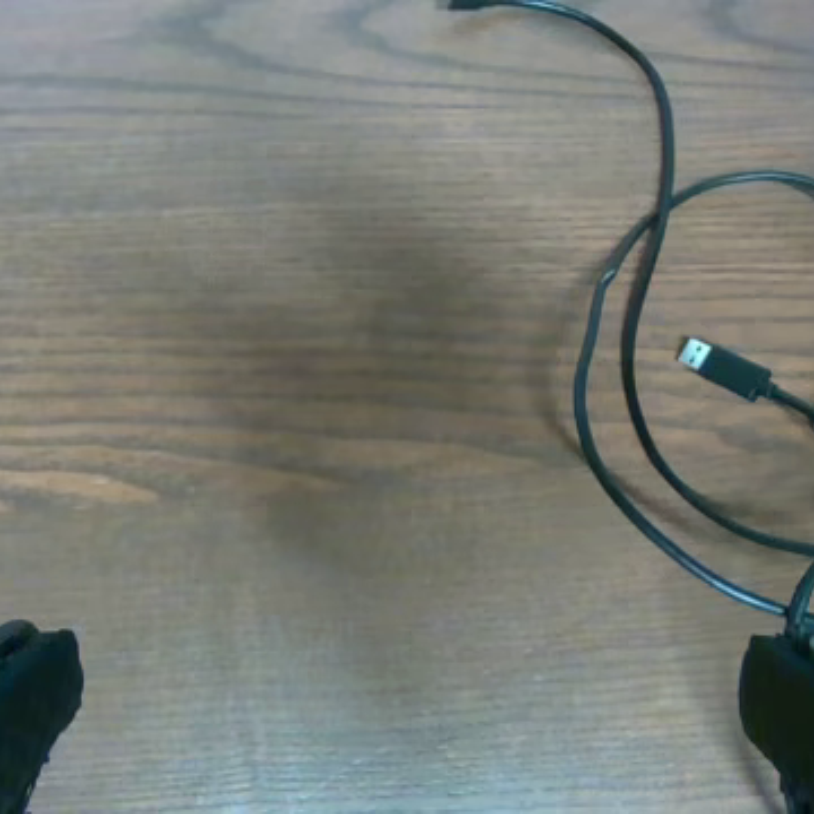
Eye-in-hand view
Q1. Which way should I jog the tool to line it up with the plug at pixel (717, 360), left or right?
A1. Right

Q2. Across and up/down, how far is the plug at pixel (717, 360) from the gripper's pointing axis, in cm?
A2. 13.7 cm right; 5.5 cm down

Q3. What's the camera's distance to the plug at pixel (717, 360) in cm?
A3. 33.2 cm

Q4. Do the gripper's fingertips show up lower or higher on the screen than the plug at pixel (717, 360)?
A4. Lower

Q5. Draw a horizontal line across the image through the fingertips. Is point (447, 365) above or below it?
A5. Above

